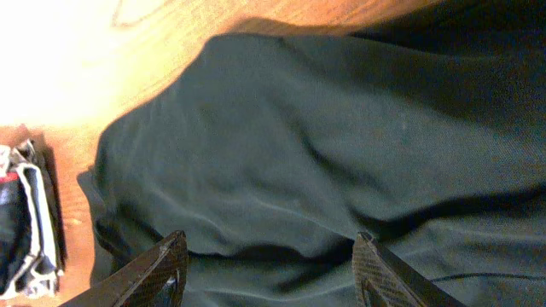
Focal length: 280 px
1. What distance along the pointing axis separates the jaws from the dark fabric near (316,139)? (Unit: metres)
0.116
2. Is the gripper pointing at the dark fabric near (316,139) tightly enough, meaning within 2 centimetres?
No
